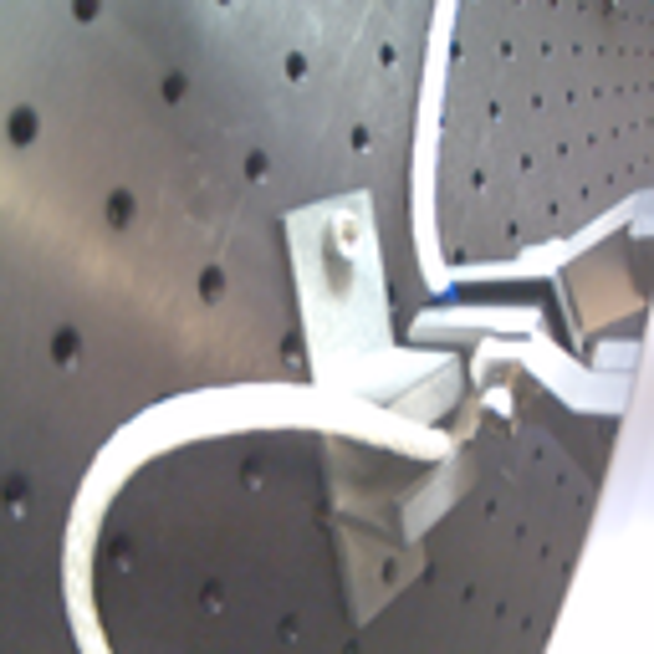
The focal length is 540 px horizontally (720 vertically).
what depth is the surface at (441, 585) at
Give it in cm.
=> 17.0 cm.
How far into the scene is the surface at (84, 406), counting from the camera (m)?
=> 0.102 m.
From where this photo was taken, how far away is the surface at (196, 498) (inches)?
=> 4.6 in.
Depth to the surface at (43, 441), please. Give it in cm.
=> 9.7 cm.
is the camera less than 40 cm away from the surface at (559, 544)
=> Yes.
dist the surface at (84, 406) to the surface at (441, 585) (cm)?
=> 12.4 cm.
